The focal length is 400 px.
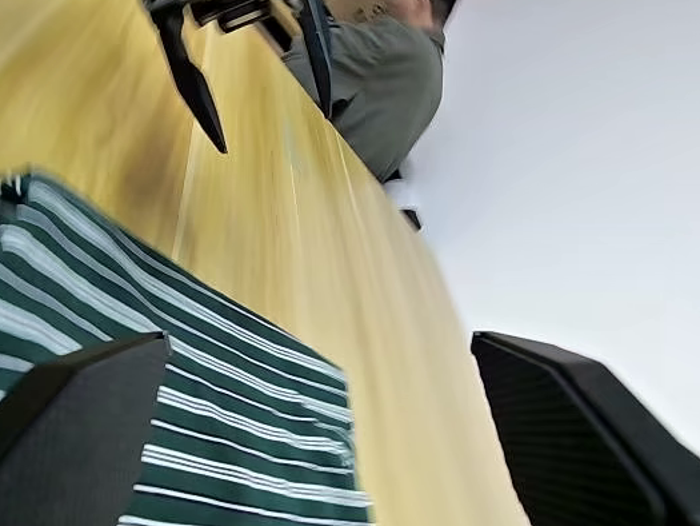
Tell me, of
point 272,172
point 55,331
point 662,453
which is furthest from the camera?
point 272,172

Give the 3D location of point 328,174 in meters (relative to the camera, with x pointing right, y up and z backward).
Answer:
(-0.039, 0.156, -0.739)

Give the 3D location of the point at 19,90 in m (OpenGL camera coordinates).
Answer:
(-0.214, 0.112, -0.260)

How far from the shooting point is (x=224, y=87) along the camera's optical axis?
552 mm

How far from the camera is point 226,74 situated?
58.2 centimetres

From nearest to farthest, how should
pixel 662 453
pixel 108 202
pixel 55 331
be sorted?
pixel 662 453 < pixel 55 331 < pixel 108 202

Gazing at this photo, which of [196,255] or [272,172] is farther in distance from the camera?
[272,172]

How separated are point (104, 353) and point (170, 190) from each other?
0.963 ft

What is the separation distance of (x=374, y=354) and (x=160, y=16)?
0.386 m

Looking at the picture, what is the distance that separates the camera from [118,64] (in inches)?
14.59

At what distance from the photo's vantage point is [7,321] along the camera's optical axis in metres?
0.167

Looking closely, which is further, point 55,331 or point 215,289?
point 215,289

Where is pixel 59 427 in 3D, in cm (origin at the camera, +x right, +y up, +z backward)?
(-4.4, -2.5, -5.6)

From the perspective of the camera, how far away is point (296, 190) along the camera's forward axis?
0.575 metres

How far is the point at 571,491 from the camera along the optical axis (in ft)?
0.211

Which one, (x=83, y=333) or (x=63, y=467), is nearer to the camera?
(x=63, y=467)

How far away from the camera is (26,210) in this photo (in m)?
0.198

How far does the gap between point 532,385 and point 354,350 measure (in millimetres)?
389

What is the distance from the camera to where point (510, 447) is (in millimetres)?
83

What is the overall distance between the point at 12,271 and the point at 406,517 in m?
0.360

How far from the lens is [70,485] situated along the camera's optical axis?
0.191 ft

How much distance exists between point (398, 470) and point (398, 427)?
55mm

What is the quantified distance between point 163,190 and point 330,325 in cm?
21.3
